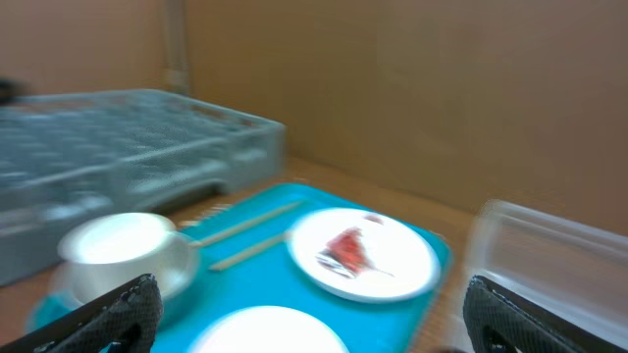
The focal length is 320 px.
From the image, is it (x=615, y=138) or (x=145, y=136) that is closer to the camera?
(x=615, y=138)

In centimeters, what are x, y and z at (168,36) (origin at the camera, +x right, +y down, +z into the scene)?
(-44.4, -43.0, 98.2)

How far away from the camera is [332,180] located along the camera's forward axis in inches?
26.15

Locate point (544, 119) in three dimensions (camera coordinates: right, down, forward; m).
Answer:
(0.355, -0.085, 0.481)

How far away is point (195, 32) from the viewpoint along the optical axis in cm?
88.8

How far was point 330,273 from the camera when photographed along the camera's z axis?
0.382 m

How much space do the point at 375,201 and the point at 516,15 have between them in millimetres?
363

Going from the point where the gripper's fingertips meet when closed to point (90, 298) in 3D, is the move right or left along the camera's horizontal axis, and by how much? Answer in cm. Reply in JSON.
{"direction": "left", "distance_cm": 18.0}

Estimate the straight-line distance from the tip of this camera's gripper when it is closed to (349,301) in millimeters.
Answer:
283

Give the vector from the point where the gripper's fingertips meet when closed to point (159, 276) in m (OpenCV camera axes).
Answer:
(-0.134, 0.054, 0.185)

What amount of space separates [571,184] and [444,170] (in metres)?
0.187

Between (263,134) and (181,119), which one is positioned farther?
(181,119)

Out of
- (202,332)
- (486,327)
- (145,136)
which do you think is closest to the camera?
(486,327)

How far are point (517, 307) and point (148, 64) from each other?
3.620 ft

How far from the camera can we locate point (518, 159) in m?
0.517

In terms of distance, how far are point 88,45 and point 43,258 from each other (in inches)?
27.08

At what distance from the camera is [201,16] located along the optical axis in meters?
0.855

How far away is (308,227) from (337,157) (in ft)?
0.996

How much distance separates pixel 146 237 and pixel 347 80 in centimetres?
49.9

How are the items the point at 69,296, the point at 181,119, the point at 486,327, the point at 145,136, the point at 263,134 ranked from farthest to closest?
the point at 181,119, the point at 145,136, the point at 263,134, the point at 69,296, the point at 486,327

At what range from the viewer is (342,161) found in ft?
2.356

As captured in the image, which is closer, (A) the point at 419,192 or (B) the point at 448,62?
(B) the point at 448,62

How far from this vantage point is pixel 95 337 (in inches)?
2.66

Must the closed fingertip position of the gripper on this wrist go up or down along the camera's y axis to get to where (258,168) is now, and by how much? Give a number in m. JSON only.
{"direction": "up", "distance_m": 0.048}

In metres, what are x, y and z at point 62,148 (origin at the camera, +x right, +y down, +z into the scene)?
(-0.491, -0.052, 0.622)

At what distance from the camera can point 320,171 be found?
2.333ft

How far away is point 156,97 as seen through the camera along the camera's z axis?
34.80 inches
